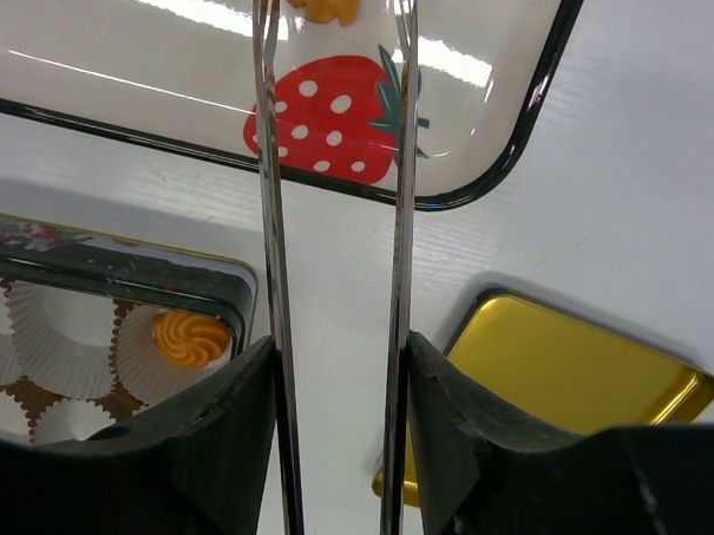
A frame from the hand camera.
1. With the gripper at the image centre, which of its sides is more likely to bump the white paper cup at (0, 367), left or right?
left
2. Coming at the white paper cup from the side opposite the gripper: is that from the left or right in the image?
left
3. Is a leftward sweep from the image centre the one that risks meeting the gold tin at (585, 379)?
no
